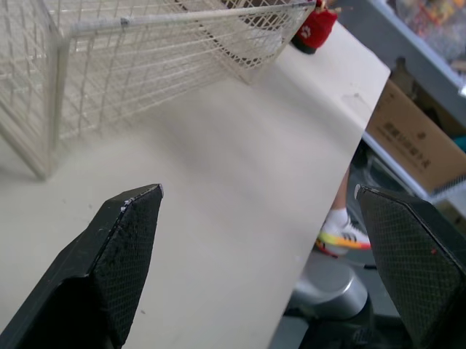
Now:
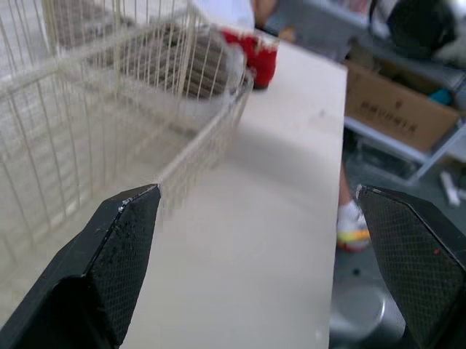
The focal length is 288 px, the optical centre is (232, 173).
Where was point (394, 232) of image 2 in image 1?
on the gripper
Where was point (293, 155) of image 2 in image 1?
[319, 116]
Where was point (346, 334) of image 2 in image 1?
[308, 297]
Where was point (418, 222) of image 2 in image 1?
on the gripper
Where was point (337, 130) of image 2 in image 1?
[365, 115]
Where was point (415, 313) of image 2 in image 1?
on the gripper
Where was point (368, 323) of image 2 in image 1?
[332, 292]
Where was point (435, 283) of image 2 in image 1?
on the gripper
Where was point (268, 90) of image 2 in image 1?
[313, 56]
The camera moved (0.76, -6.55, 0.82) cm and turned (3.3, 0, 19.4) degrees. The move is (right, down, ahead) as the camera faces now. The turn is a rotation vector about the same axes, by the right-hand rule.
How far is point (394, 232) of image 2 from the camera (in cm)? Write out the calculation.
In image 1: it moves with the camera, so can't triangulate
Depth by eye ≈ 8.0 cm
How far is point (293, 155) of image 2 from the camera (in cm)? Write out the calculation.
In image 1: (319, 116)
Lens distortion: small
With the camera's turn undone = (319, 116) rotated by (-3.3, 0, -19.4) degrees = (297, 108)
Disparity in y = 108 - 155 = -47 px
Pixels from centre = 108 - 173 = -65 px
Depth = (focal length × move down - pixels from centre × move ahead) / disparity = (288 × (-6.55) - (-65) × 0.82) / (-47) = (-1886.4 - (-53.3)) / (-47) = -1833.1 / (-47) = 39.0 cm
